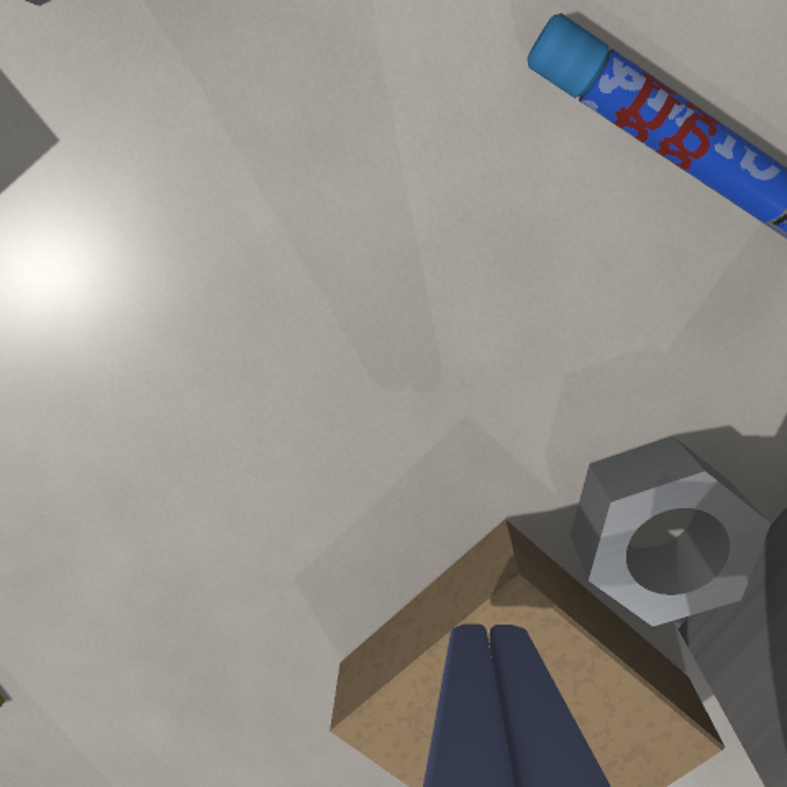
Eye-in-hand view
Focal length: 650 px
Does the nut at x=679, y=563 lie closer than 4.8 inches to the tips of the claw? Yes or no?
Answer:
yes
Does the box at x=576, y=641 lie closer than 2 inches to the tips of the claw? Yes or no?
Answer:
yes
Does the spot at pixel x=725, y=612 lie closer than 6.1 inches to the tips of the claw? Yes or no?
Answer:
yes
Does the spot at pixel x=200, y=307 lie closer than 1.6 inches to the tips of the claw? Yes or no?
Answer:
no
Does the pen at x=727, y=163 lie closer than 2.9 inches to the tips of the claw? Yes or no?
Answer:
no
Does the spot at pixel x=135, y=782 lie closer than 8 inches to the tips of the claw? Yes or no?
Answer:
yes
